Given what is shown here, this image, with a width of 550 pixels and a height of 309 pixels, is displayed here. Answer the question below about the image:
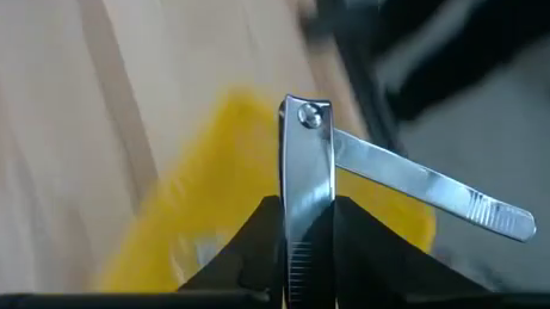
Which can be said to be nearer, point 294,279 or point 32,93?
point 294,279

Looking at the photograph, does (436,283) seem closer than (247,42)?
Yes

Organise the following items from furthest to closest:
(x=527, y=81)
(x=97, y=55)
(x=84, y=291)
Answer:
(x=527, y=81)
(x=97, y=55)
(x=84, y=291)

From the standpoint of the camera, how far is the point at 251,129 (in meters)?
0.181

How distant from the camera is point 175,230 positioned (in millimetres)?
195

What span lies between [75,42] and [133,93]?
0.041m

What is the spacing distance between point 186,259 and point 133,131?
0.073 m

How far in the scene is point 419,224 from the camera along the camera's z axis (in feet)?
0.600

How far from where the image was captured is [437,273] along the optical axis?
0.066 m

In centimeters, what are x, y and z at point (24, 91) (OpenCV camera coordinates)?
(-12.7, -3.2, 19.4)

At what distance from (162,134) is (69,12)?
8.4cm

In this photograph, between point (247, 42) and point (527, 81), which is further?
point (527, 81)

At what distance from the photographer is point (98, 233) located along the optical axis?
191 millimetres

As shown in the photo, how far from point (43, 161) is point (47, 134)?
0.014 m

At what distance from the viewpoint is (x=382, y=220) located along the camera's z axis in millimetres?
185

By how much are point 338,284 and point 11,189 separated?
17.1cm

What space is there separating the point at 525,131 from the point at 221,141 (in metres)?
1.393

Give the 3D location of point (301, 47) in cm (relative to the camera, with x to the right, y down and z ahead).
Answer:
(1.7, -6.9, 24.6)

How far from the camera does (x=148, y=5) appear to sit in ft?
0.730

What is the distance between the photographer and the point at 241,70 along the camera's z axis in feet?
0.757

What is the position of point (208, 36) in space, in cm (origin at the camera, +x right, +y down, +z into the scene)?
(-4.0, -7.0, 22.9)

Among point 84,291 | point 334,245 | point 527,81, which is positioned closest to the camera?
point 334,245

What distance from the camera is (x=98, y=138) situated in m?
0.200
